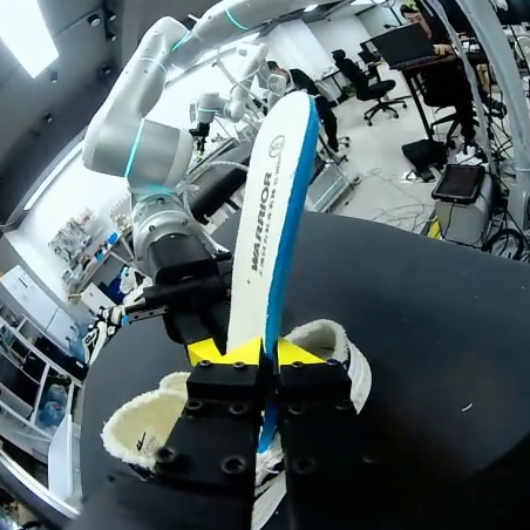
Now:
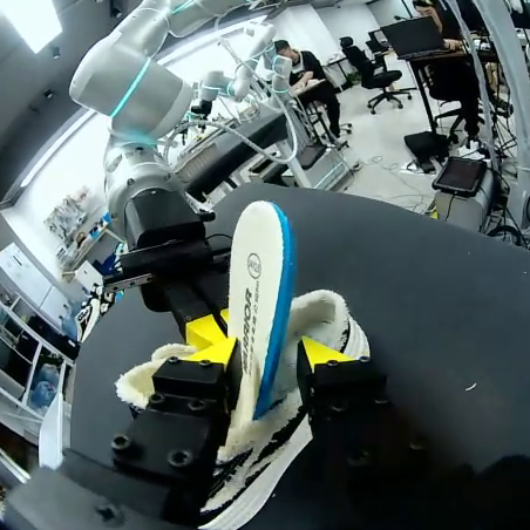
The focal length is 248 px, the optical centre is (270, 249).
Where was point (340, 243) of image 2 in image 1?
[340, 268]
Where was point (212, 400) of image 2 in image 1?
on the gripper
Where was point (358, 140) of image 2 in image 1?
[356, 152]
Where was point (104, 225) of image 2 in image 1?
[109, 248]
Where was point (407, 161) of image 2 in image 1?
[406, 171]
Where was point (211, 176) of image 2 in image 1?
[212, 199]
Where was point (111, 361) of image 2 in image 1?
[119, 385]
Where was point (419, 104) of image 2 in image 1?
[414, 113]
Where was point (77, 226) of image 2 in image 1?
[82, 249]
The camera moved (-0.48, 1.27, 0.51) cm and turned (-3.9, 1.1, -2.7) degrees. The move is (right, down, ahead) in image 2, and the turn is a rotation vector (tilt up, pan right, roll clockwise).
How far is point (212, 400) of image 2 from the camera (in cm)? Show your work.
In image 1: it moves with the camera, so can't triangulate
Depth ≈ 7.0 cm
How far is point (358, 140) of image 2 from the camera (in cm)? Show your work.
In image 1: (356, 152)
Lens distortion: too large to triangulate
Depth ≈ 238.4 cm
